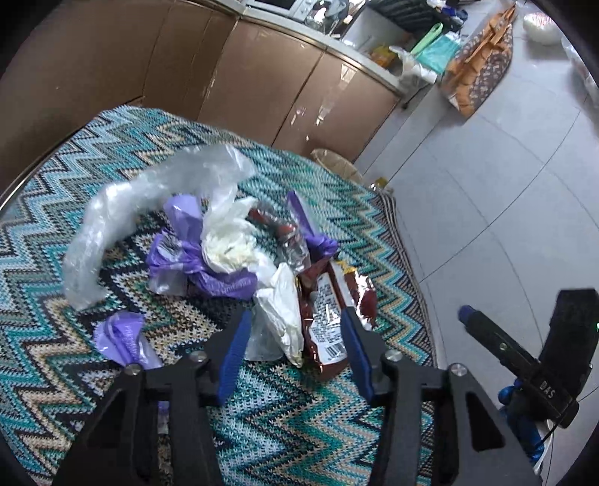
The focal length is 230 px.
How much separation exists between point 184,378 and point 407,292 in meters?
0.318

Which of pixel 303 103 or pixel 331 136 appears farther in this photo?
pixel 331 136

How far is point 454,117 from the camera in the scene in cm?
70.7

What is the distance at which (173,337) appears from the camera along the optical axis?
0.144m

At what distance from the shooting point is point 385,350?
3.14 inches

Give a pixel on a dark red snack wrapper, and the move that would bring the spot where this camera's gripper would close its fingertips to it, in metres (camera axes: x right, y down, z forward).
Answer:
(330, 321), offset (0.028, 0.023, 0.052)

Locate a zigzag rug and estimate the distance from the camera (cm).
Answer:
(261,422), 13.3 cm

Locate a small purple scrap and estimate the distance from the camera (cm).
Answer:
(124, 336), 10.1 cm

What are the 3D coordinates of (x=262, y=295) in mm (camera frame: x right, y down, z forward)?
(-25, 33, 165)

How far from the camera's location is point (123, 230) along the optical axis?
0.146 m

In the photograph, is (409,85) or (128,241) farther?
(409,85)

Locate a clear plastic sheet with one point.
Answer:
(124,209)

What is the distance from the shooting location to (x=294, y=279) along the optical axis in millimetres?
186

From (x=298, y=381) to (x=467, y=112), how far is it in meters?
1.072

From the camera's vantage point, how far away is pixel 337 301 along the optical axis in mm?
195

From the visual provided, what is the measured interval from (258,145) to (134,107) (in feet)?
0.833

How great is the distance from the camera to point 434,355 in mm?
256

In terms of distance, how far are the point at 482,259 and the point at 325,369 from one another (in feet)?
2.141

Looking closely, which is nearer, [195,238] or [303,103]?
[195,238]

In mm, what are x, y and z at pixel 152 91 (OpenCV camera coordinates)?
(-425, -472, 450)

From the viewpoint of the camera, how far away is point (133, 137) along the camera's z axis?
0.234m
